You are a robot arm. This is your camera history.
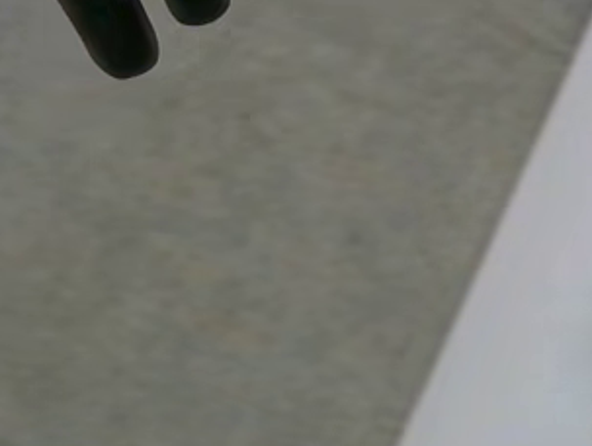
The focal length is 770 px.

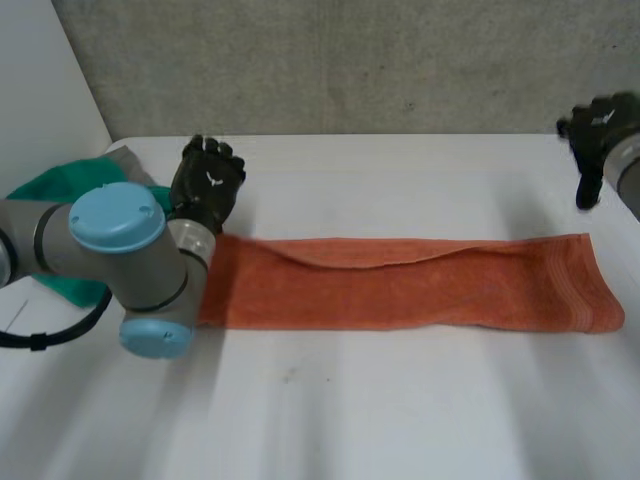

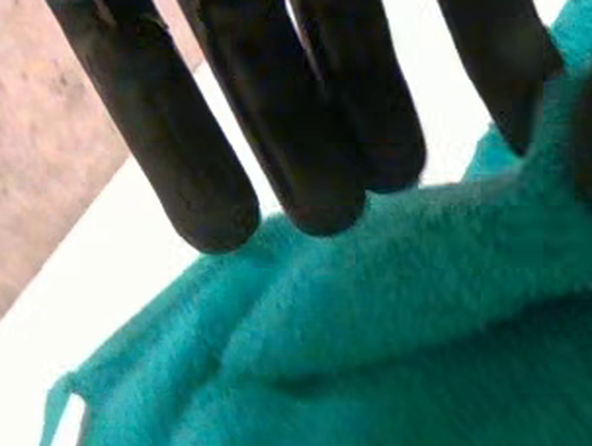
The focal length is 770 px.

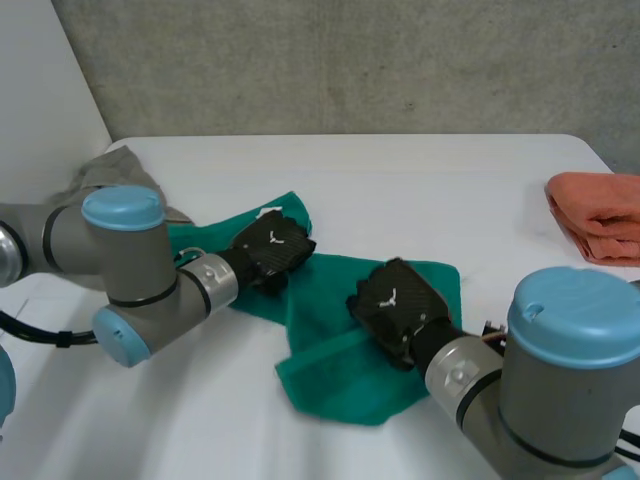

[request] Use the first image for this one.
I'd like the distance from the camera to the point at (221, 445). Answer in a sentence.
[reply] The image puts the point at (221, 445) at a depth of 59.9 centimetres.
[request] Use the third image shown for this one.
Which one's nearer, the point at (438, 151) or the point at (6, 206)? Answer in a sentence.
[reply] In the comparison between the point at (438, 151) and the point at (6, 206), the closer to the camera is the point at (438, 151).
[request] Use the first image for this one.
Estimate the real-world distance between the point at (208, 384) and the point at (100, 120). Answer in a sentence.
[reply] As the crow flies, the point at (208, 384) to the point at (100, 120) is 20.9 centimetres.
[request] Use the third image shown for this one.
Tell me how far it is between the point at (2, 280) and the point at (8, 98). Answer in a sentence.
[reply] The real-world distance between the point at (2, 280) and the point at (8, 98) is approximately 14.0 centimetres.
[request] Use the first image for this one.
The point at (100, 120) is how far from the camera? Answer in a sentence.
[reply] Measured from the camera, the point at (100, 120) is 57.6 centimetres away.
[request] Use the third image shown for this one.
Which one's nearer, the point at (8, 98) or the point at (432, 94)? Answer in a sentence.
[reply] Of the point at (8, 98) and the point at (432, 94), the lower depth value goes to the point at (432, 94).
